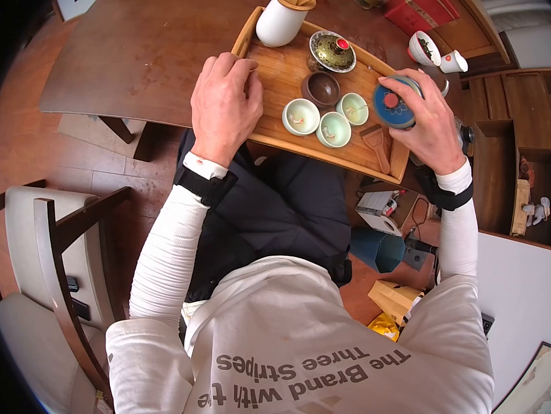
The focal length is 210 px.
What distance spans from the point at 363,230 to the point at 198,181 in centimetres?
95.4

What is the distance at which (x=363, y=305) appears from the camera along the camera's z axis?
1.267 m

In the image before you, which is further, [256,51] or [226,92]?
[256,51]

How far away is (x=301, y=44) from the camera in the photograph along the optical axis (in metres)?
0.302

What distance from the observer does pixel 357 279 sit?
127.3cm

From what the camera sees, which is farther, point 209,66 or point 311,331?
point 311,331

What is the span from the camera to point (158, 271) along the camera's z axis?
222 mm

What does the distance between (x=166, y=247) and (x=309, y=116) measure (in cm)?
27.7

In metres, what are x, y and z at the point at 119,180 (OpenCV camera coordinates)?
(-0.751, -0.124, 0.807)

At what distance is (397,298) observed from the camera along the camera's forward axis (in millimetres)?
1096

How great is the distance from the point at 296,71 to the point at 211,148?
0.208 meters

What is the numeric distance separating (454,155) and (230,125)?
280 millimetres

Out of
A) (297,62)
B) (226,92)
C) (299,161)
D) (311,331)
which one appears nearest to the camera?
(226,92)

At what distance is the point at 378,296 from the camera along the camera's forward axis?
1.205 m

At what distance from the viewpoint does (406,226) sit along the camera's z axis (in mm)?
1324

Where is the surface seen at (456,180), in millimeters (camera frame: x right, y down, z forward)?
(239, -37, 204)

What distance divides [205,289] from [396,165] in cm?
44.5

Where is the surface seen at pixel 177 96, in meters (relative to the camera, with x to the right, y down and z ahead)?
(-0.154, -0.166, 0.267)

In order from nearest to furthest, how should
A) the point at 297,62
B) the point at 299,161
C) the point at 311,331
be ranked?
1. the point at 311,331
2. the point at 297,62
3. the point at 299,161

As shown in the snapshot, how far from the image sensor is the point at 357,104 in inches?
12.77

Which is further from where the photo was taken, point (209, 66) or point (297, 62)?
point (297, 62)

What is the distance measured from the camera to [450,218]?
0.778 feet

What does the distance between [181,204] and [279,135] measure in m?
0.180
